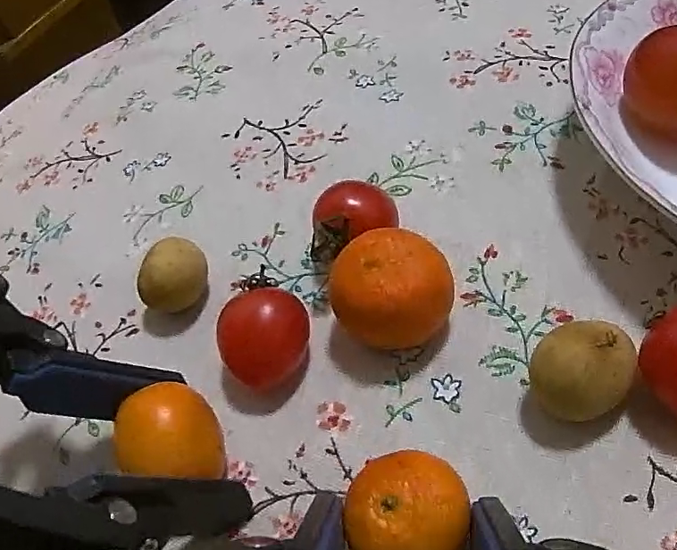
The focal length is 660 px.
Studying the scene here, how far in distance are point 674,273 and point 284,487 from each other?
0.136 meters

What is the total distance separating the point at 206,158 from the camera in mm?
281

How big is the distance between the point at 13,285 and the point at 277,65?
15.9 cm

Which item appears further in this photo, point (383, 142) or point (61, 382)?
point (383, 142)

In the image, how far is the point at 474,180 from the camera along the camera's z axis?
0.770 ft

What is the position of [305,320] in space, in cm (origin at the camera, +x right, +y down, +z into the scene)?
(-1.0, 1.3, 19.5)

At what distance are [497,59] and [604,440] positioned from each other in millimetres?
179

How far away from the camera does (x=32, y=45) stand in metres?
0.820

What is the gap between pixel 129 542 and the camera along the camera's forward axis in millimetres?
131

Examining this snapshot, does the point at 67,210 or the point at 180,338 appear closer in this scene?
the point at 180,338

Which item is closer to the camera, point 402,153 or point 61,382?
point 61,382

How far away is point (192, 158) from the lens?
0.930 ft

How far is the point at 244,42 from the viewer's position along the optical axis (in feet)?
1.103

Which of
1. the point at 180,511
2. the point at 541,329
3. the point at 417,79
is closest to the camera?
the point at 180,511

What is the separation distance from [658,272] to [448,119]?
10.7 centimetres

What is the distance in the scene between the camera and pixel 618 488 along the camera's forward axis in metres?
0.154

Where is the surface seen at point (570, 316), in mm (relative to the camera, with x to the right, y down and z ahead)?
(69, 12, 190)

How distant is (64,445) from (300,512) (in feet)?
0.294

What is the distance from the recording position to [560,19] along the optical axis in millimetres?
288

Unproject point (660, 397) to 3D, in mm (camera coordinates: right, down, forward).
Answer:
(82, 30, 154)

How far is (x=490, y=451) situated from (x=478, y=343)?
0.035 metres

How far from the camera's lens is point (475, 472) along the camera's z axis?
0.168 metres

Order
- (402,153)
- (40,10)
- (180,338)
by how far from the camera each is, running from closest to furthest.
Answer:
1. (180,338)
2. (402,153)
3. (40,10)
